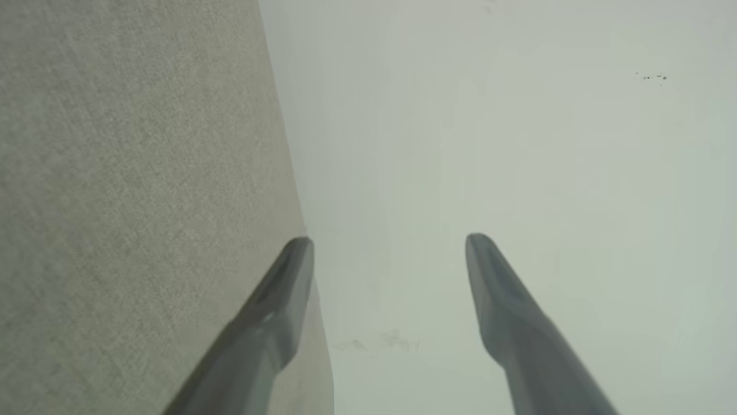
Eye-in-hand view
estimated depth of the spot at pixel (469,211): 698 millimetres.
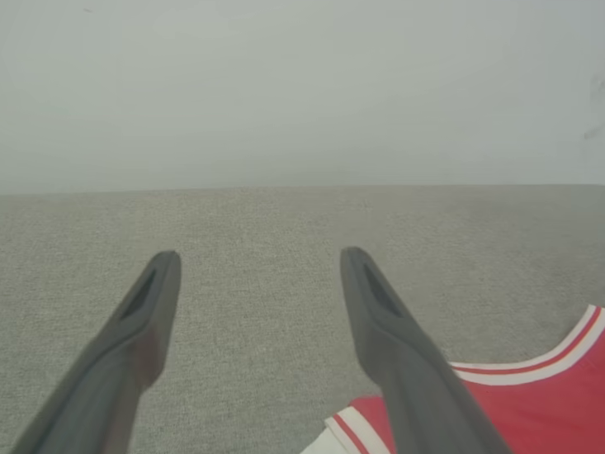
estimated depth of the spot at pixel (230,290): 299 millimetres.
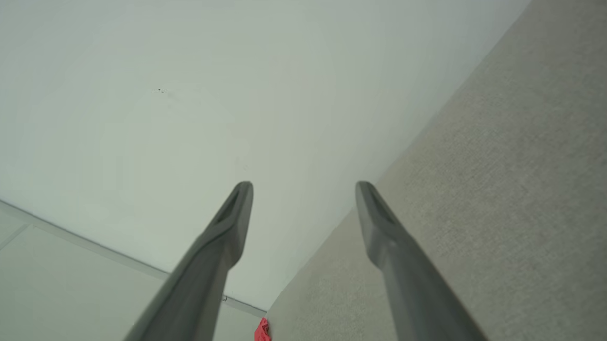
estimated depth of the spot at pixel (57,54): 618 millimetres.
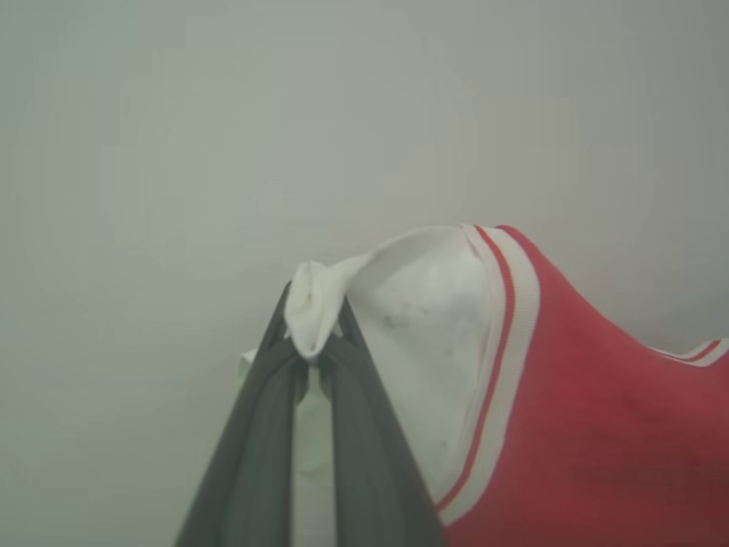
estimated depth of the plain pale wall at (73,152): 211 millimetres.
